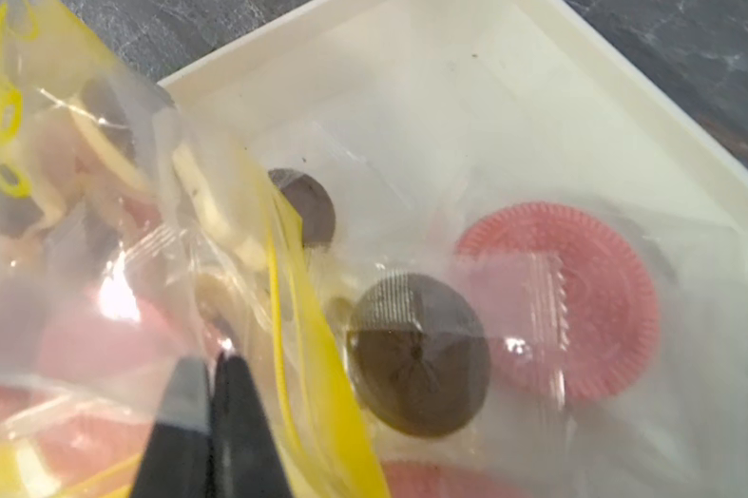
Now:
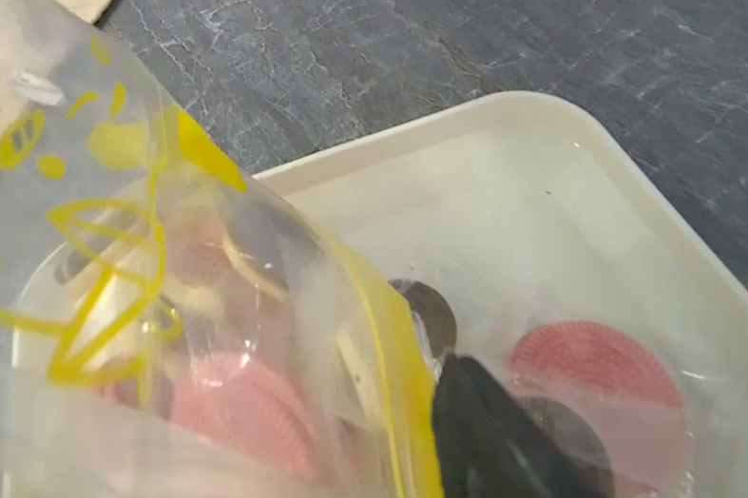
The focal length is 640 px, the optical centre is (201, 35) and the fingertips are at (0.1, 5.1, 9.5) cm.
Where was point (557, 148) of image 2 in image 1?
[481, 4]
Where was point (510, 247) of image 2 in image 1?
[438, 128]
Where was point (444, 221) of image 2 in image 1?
[362, 110]
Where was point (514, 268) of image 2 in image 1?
[445, 153]
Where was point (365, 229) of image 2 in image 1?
[272, 133]
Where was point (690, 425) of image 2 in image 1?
[658, 298]
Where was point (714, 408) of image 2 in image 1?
[683, 274]
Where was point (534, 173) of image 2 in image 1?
[458, 36]
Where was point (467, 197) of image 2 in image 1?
[385, 77]
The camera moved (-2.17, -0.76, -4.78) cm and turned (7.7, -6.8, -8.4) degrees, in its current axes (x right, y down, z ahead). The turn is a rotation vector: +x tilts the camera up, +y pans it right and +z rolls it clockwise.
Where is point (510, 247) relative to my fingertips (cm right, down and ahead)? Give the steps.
Match in image 1: (438, 128)
Lens distortion: small, but non-square pixels can throw off triangulation
Depth ≈ 22.6 cm
Right of the camera ≈ 10.9 cm
Down from the camera ≈ 7.0 cm
Offset = (right, down, depth) - fingertips = (10.9, 7.0, 22.6) - (0.1, 5.1, 9.5) = (10.8, 1.9, 13.1) cm
Between the fingers? no
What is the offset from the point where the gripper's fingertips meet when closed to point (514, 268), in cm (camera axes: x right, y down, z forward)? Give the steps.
Match in image 1: (445, 153)
Lens distortion: small, but non-square pixels can throw off triangulation
Depth ≈ 22.1 cm
Right of the camera ≈ 10.8 cm
Down from the camera ≈ 7.5 cm
Offset = (right, down, depth) - fingertips = (10.8, 7.5, 22.1) - (0.1, 5.1, 9.5) = (10.7, 2.4, 12.6) cm
Between the fingers? no
